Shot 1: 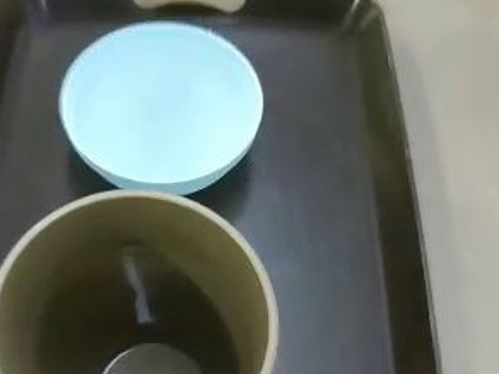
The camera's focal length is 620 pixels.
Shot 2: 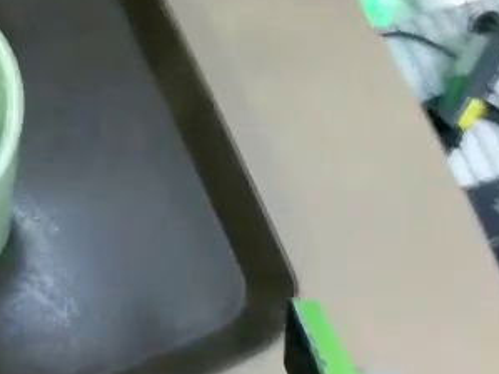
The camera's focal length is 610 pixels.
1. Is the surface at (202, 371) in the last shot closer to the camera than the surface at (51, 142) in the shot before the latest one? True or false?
true
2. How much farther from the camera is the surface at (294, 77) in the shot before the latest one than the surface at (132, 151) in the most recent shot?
3.5 in
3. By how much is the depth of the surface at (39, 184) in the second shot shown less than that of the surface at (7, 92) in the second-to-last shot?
3.2 in
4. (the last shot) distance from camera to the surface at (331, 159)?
15.5 in
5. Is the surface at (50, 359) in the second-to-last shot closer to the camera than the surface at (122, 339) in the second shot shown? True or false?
true
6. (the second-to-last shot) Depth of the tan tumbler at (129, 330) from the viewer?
12.2 in
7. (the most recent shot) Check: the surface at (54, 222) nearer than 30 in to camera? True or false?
true
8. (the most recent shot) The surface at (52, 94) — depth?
13.3 in
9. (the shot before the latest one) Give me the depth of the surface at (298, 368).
13.1 in
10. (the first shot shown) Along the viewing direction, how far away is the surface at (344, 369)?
13.2 in
